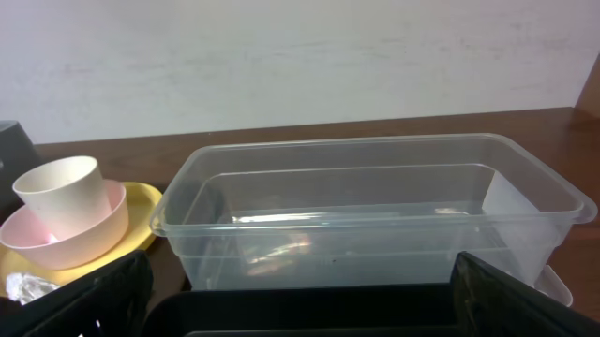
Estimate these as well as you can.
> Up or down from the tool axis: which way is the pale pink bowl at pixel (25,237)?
down
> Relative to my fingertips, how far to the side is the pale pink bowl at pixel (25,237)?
278 mm to the left
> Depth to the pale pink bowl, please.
307 mm
